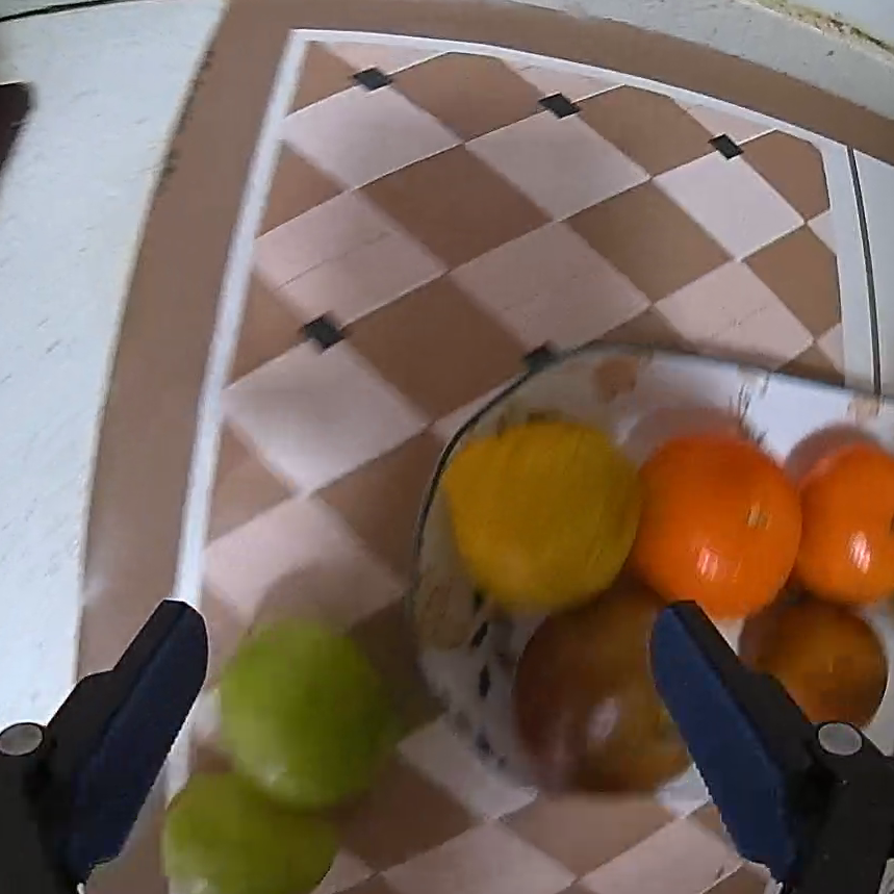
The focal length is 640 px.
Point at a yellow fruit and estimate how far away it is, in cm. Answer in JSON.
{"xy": [544, 501], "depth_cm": 16.6}
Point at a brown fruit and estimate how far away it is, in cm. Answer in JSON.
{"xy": [590, 716], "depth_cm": 15.7}
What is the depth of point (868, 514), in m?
0.183
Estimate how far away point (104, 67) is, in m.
0.245
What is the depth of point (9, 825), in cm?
5.3
